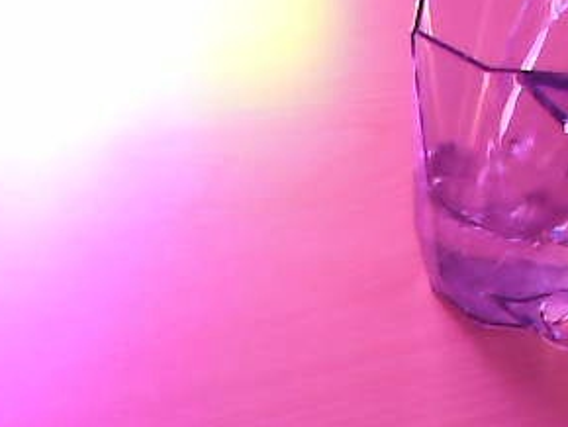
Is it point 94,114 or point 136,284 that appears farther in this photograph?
point 94,114

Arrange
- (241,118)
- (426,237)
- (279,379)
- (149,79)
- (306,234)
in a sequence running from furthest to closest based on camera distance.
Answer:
(149,79)
(241,118)
(306,234)
(426,237)
(279,379)

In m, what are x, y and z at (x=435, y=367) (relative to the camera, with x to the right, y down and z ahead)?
(0.049, 0.050, 0.289)

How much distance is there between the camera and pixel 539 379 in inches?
11.09

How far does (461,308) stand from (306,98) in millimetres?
162

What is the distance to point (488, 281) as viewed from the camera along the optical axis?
28.3 centimetres

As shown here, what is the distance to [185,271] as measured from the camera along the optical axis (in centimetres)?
33.6

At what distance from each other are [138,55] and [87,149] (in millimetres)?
90

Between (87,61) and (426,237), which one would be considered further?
(87,61)

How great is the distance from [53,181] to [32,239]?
0.126 ft

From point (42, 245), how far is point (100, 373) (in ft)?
0.24

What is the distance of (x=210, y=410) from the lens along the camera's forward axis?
0.28m

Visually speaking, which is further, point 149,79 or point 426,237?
point 149,79

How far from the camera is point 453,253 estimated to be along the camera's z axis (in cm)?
28.9

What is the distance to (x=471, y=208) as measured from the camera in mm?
268

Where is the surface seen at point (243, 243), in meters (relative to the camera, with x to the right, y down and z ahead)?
(-0.015, 0.011, 0.346)

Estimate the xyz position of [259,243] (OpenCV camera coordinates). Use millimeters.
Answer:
(-9, 12, 346)

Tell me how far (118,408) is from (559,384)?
0.451 ft

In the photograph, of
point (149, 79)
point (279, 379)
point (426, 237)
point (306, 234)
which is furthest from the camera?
point (149, 79)

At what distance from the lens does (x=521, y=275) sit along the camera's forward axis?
273 mm

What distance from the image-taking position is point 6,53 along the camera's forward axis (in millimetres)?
486

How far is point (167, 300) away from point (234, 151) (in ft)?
0.31

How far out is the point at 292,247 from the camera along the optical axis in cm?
34.2
